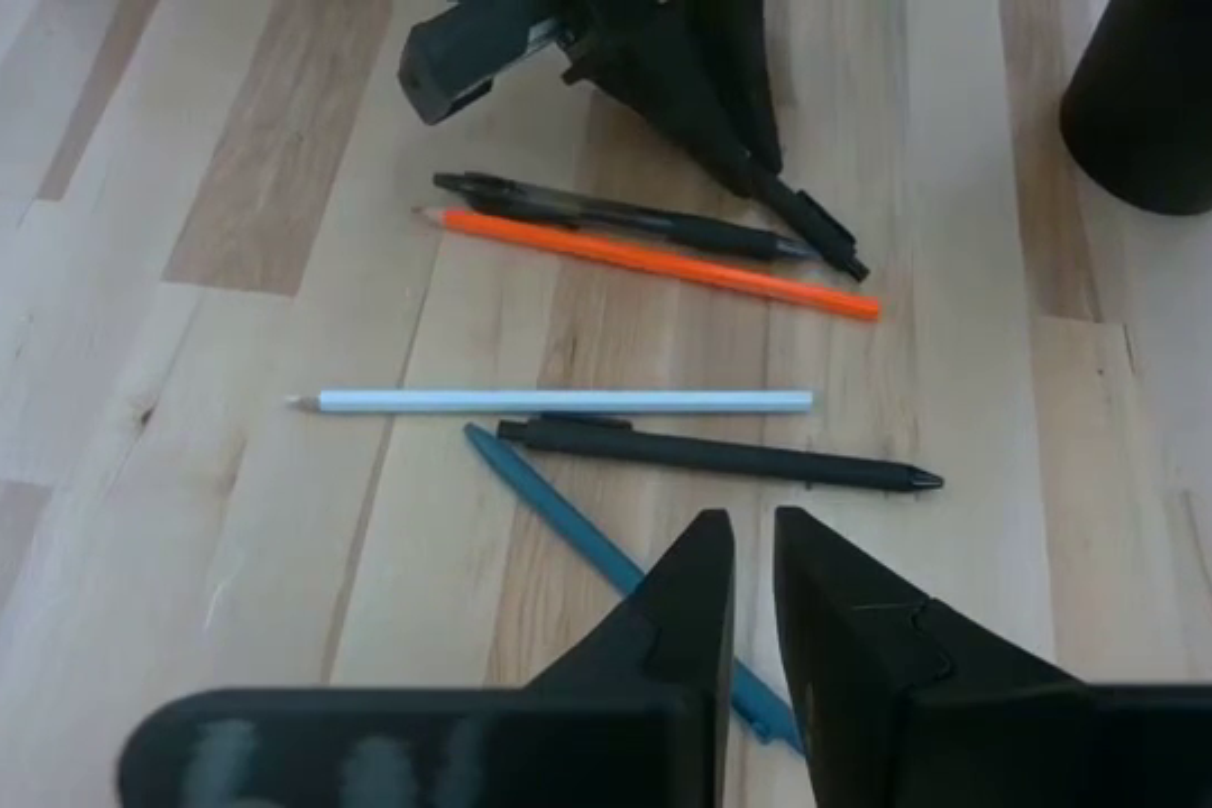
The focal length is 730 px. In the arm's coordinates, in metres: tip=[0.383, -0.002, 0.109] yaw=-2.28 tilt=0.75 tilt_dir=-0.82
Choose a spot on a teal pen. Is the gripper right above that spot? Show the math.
Teal pen: at (613, 573)
Going straight down, the gripper lands at: (676, 618)
Offset right in the picture ≈ -0.020 m
Offset up in the picture ≈ 0.012 m
Picture right, in the arm's axes = (cos(yaw), sin(yaw)) = (cos(-2.28), sin(-2.28)) = (-0.651, -0.759)
Picture up, in the arm's axes = (-sin(yaw), cos(yaw)) = (0.759, -0.651)
Move = offset right * picture right + offset up * picture up = -0.020 * (-0.651, -0.759) + 0.012 * (0.759, -0.651) = (0.022, 0.007) m
Goal = tip + move = (0.383, -0.002) + (0.022, 0.007) = (0.405, 0.005) m
Length of the move = sqrt(0.022^2 + 0.007^2) = 0.023 m
Lined up (within 0.02 m)? 0.023 >= 0.02, so no
